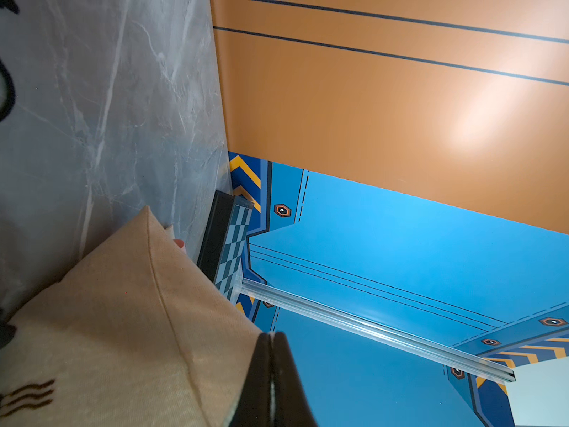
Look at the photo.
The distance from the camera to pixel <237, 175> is 53.7 cm.
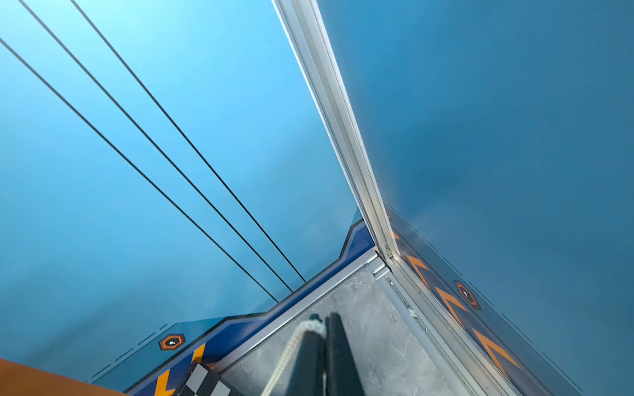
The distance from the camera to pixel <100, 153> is 31.7 cm.
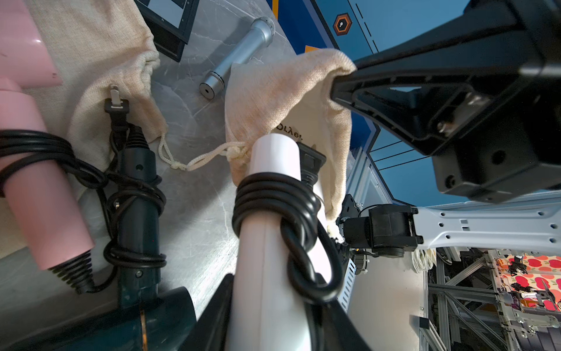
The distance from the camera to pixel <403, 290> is 62.1 cm.
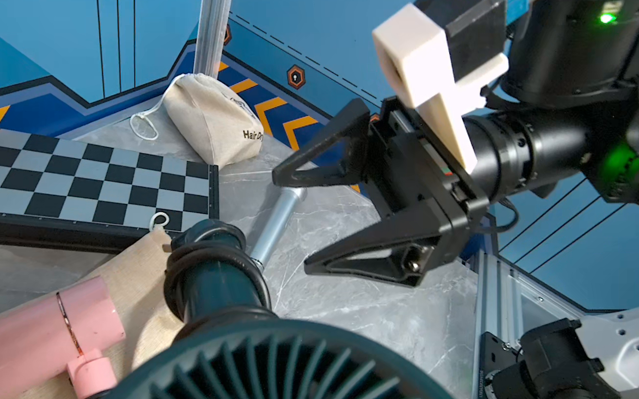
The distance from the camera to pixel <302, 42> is 69.9 cm.
